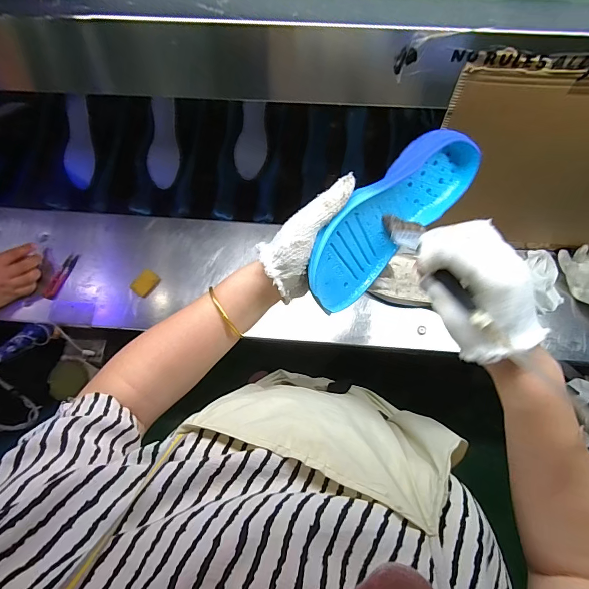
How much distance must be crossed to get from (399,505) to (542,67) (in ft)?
1.374

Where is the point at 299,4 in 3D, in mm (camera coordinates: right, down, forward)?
(6, -276, 353)

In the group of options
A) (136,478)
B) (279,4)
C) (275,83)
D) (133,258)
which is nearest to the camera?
(136,478)

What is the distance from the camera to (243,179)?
86.1cm

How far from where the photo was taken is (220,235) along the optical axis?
752 mm

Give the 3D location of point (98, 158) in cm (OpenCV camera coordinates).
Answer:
(-44.9, -31.3, 87.7)

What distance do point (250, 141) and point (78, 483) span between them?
0.775 m

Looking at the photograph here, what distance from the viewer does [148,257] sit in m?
0.785

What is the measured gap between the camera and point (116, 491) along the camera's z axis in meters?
0.228

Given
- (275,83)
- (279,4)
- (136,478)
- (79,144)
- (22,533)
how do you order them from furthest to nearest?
(79,144), (275,83), (279,4), (136,478), (22,533)

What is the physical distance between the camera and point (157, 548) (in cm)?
19.0

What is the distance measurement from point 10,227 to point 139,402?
0.719m

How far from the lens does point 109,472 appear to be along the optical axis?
0.236 m

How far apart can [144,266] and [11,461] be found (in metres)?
0.560

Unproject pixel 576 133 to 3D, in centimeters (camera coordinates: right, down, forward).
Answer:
(42.4, -24.0, 52.7)

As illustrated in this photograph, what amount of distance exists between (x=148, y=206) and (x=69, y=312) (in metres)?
0.292

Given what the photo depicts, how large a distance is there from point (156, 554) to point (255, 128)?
2.710ft

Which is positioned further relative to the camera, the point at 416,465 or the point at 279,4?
the point at 279,4

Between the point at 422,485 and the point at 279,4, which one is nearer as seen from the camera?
the point at 422,485

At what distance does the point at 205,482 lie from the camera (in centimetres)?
23.7

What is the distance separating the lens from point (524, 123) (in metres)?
0.562

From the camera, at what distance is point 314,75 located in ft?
2.253

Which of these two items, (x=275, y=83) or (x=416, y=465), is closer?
(x=416, y=465)
